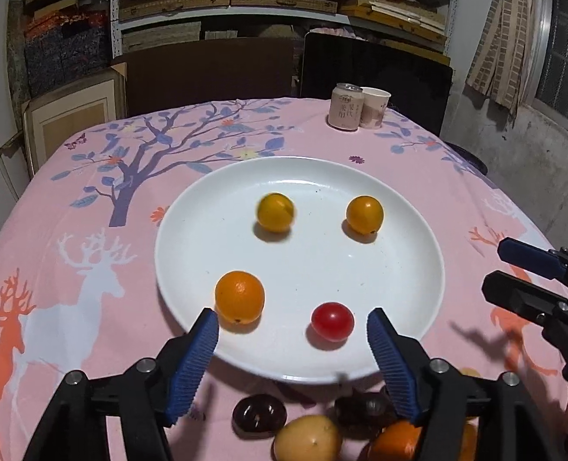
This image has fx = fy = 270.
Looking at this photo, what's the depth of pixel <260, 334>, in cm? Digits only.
18.2
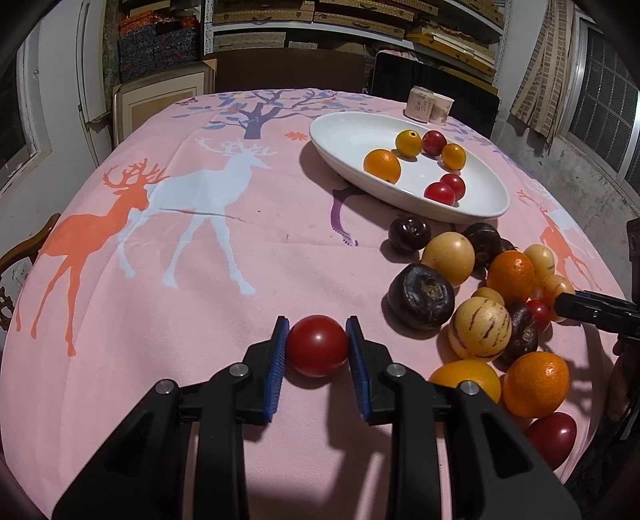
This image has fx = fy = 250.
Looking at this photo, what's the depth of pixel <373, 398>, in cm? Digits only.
6.9
